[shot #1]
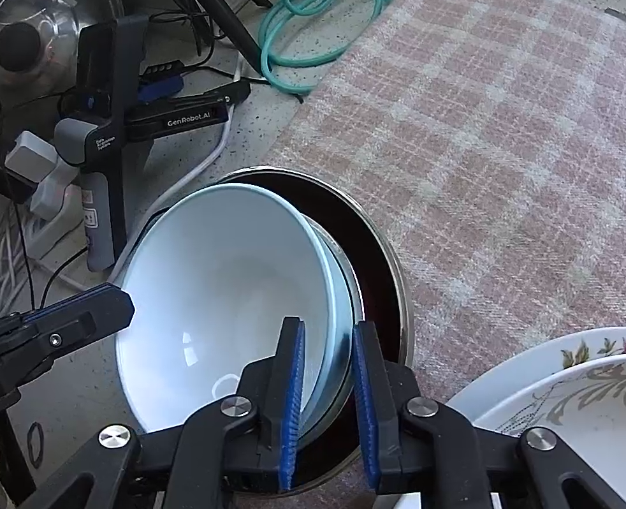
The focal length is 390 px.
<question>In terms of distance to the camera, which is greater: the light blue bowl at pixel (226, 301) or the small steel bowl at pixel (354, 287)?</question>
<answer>light blue bowl</answer>
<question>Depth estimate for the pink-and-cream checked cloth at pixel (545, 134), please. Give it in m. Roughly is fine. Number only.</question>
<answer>0.19</answer>
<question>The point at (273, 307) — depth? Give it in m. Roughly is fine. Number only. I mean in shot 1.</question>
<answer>0.16</answer>
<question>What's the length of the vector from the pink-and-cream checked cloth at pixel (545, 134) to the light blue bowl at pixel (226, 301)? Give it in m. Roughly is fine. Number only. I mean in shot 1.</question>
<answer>0.20</answer>
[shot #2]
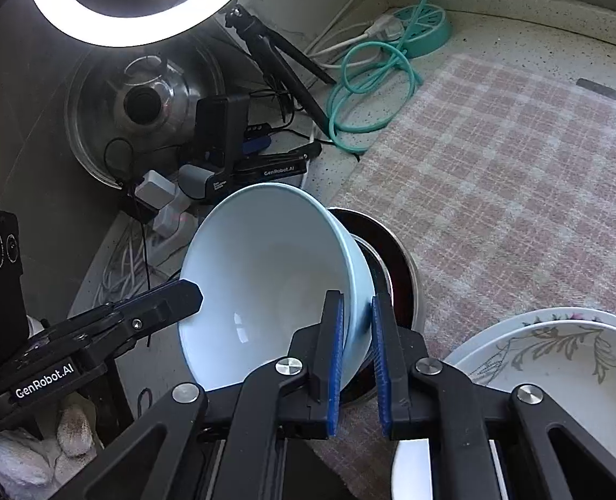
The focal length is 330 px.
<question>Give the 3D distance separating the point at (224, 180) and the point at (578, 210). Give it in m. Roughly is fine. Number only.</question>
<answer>0.34</answer>
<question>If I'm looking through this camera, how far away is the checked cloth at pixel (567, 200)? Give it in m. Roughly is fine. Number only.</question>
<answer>0.20</answer>
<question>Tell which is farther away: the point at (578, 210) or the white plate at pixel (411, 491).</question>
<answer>point at (578, 210)</answer>
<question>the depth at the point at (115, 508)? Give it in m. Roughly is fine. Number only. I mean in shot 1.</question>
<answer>0.05</answer>
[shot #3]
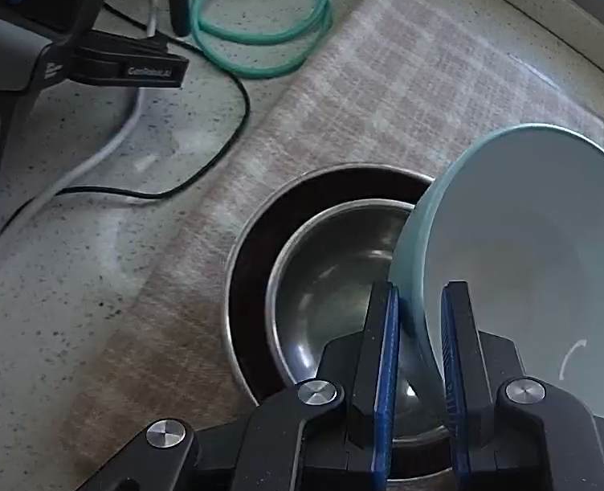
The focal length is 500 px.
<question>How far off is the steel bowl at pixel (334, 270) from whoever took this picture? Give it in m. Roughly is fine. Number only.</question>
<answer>0.23</answer>
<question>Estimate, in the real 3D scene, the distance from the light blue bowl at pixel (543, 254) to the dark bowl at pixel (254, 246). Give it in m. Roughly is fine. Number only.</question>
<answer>0.11</answer>
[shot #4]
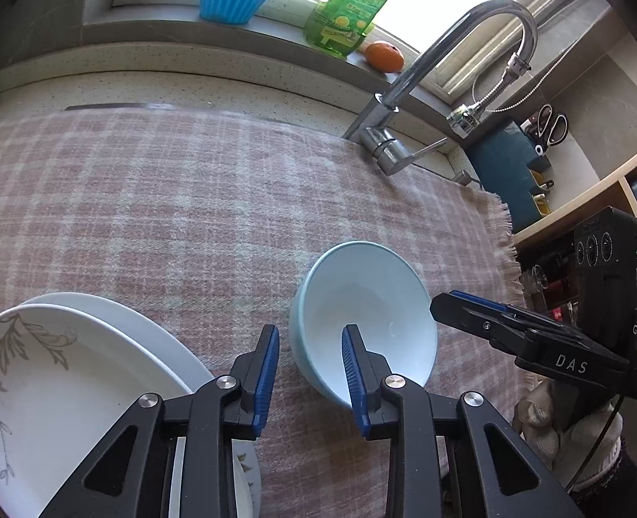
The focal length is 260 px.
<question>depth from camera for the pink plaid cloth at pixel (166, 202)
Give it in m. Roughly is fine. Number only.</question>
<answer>0.17</answer>
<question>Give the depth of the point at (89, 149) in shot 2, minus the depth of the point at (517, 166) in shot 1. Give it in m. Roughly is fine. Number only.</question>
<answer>0.29</answer>
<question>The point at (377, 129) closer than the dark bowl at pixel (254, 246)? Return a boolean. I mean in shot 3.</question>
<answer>false</answer>
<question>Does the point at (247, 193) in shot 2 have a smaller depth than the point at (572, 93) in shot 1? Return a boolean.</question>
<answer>true</answer>
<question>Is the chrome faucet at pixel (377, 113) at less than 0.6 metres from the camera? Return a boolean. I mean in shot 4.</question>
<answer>true</answer>
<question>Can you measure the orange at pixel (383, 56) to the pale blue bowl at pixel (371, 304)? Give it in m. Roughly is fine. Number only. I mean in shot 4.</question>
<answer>0.43</answer>
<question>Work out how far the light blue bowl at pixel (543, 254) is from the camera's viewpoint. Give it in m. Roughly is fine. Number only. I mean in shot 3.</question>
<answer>0.16</answer>
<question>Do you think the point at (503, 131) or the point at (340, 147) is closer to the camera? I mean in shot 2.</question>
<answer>point at (503, 131)</answer>
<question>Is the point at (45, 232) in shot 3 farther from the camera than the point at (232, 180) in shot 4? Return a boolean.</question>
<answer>true</answer>
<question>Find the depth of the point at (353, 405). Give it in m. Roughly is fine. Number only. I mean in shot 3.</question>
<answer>0.08</answer>
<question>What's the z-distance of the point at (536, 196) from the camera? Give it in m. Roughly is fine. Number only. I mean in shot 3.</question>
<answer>0.16</answer>
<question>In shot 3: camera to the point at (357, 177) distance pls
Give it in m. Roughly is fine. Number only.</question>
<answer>0.23</answer>
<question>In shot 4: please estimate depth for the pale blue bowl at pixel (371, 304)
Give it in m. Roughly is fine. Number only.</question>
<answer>0.19</answer>
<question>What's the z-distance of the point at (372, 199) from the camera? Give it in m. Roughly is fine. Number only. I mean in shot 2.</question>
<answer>0.31</answer>
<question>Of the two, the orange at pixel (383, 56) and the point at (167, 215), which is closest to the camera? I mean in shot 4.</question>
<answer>point at (167, 215)</answer>
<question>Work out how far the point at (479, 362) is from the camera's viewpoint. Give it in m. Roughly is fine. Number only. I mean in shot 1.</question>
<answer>0.18</answer>
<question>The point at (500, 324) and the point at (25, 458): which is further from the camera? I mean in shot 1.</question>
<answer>point at (25, 458)</answer>
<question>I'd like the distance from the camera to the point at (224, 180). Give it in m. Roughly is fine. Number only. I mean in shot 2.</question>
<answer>0.35</answer>
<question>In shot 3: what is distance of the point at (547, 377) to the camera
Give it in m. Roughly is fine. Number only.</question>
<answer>0.15</answer>
